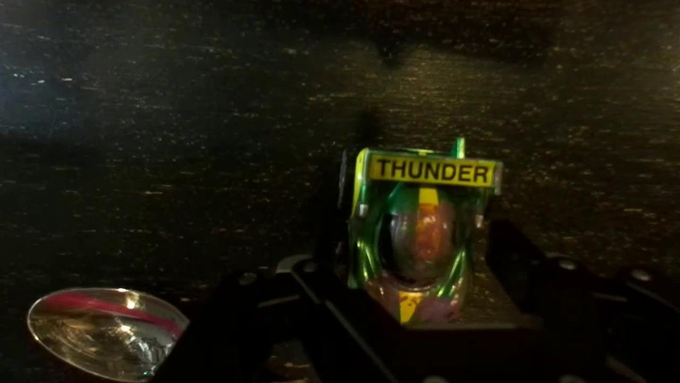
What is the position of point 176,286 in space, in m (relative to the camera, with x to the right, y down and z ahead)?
(-0.080, 0.045, 0.189)

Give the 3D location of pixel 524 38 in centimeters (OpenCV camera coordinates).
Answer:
(8.7, -7.4, 18.7)

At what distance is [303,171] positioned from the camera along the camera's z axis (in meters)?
0.188

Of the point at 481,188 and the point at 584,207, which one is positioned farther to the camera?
the point at 584,207

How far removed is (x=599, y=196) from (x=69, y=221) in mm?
257

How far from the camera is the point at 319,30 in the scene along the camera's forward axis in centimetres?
18.4

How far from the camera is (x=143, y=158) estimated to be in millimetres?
185

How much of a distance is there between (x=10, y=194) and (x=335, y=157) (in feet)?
0.508

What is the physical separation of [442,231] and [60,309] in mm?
162

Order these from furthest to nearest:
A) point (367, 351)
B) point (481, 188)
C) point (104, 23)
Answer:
point (104, 23), point (481, 188), point (367, 351)

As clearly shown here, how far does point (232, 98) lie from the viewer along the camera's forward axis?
0.606ft

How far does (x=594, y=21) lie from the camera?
0.614 ft

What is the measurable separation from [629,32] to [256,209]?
0.653ft

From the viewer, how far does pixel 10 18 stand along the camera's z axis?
0.591 feet

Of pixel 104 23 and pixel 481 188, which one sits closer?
pixel 481 188

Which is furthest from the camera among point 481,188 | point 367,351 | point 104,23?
point 104,23

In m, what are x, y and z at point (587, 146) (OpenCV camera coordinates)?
(0.120, -0.023, 0.191)

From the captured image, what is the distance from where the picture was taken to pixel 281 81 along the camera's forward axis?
0.606 feet

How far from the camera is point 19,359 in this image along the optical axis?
189mm

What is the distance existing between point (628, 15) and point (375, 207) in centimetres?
15.7

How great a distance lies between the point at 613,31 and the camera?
0.188 meters

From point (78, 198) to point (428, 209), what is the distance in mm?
162

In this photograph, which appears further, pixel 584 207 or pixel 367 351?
pixel 584 207
